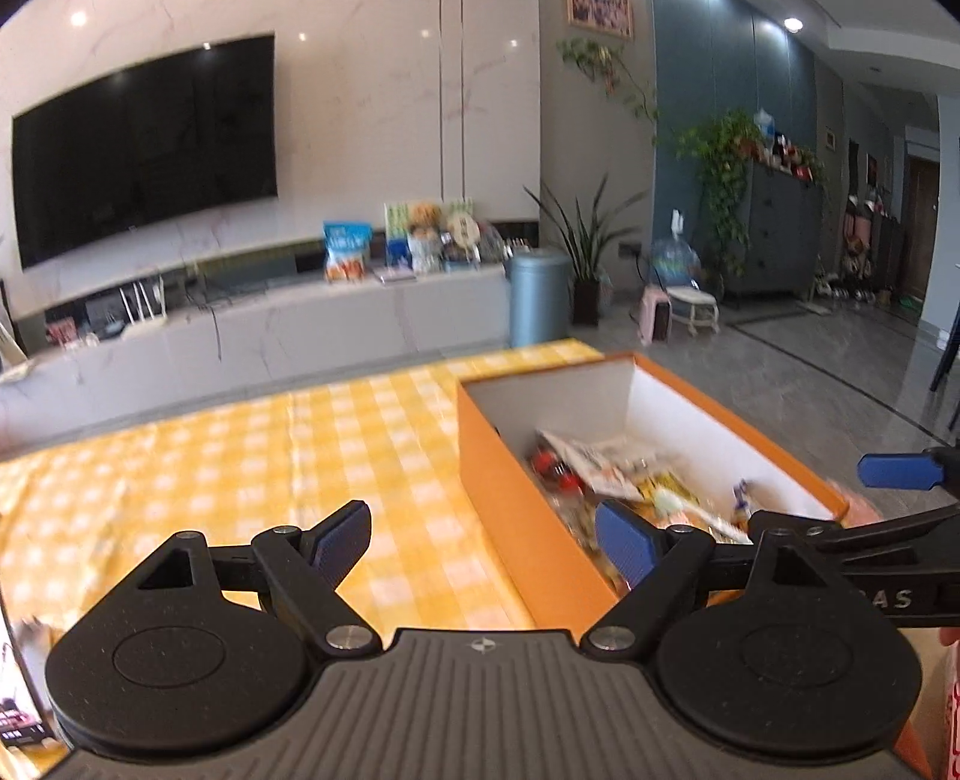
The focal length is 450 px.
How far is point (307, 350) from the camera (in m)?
1.535
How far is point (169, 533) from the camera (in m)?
0.357
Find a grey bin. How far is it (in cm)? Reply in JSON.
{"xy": [538, 272], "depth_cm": 160.0}
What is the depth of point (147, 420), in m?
1.324
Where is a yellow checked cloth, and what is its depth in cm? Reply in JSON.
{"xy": [384, 423], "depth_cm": 54.8}
